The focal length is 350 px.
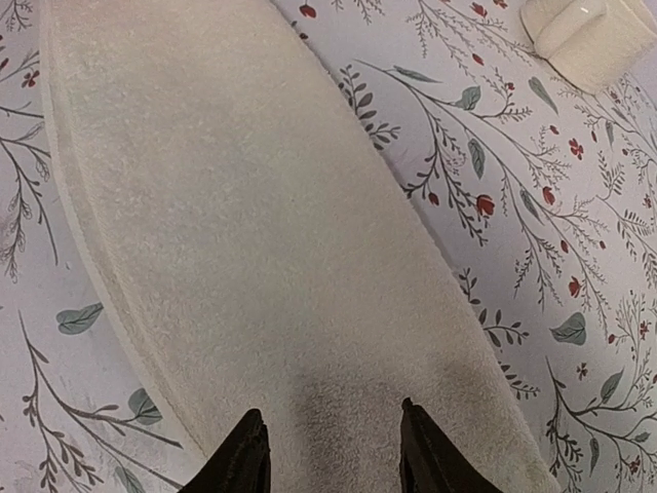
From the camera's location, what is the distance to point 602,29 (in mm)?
159

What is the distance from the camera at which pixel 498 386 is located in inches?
5.47

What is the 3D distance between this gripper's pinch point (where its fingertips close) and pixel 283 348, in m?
0.039

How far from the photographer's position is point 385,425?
0.409 ft

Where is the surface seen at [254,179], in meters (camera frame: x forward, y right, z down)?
(0.138, -0.031, -0.026)

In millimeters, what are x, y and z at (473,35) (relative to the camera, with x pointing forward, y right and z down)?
(197, 98, -143)

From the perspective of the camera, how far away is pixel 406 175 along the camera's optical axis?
0.510 ft

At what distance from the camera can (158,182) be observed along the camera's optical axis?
0.423ft

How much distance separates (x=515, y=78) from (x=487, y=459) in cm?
22.7

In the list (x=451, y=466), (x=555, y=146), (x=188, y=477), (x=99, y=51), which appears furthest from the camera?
(x=555, y=146)

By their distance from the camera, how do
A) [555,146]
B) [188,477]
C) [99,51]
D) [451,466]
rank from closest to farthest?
1. [451,466]
2. [188,477]
3. [99,51]
4. [555,146]

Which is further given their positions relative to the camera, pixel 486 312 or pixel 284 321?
pixel 486 312

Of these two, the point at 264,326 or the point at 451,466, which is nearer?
the point at 451,466

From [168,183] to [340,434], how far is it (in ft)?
0.393

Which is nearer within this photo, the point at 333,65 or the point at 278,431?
the point at 278,431

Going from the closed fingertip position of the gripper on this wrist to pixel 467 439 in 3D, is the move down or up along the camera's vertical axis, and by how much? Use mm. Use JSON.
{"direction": "down", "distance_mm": 33}

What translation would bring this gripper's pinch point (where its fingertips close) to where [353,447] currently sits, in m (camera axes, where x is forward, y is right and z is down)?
(0.027, 0.008, 0.026)

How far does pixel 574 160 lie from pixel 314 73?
178 mm

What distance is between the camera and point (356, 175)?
149 mm

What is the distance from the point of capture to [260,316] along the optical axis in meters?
0.127

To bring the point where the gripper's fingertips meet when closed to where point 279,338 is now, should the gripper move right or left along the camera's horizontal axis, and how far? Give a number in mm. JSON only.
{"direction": "left", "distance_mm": 20}

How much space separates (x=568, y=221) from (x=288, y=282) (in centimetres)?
16.7

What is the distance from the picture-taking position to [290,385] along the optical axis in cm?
12.2

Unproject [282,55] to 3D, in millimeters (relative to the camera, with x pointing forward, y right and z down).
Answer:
(156, -24, -94)

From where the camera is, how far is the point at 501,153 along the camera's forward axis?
0.174 metres

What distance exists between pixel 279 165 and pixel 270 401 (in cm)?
9.3

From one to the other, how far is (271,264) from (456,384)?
0.092 m
